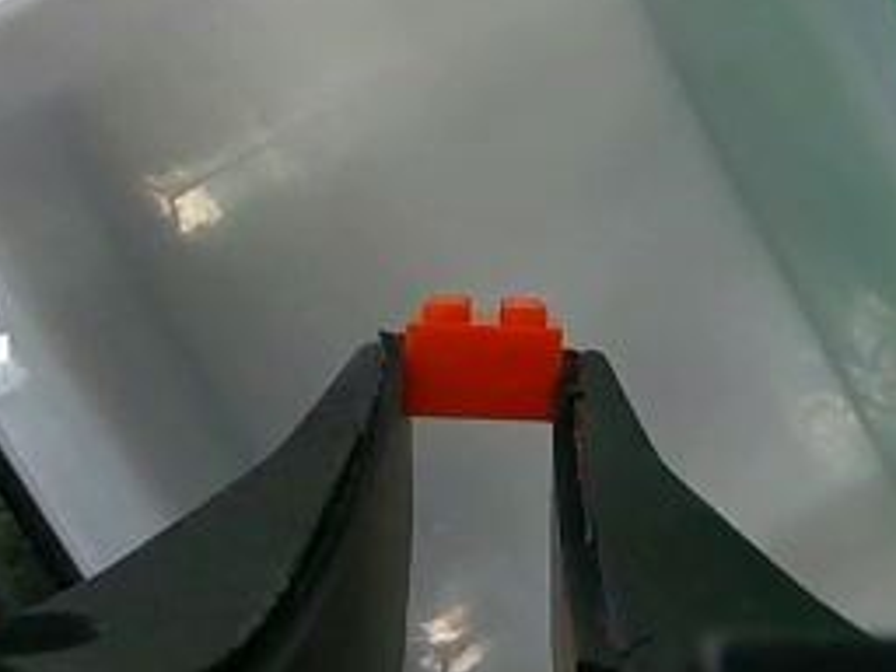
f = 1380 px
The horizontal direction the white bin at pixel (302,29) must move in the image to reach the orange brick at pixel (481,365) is right.
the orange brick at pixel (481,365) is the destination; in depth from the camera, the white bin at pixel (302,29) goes closer
